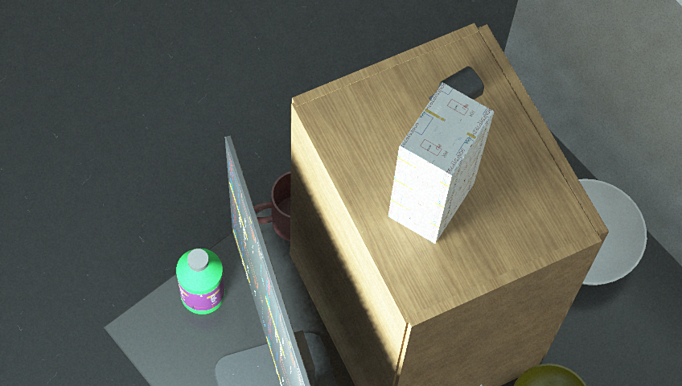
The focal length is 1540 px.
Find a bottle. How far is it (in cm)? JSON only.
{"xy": [200, 281], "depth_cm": 220.4}
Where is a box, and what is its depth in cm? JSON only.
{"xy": [439, 162], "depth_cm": 164.0}
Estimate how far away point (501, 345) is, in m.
2.053
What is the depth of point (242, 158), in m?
3.392
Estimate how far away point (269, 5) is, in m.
3.551
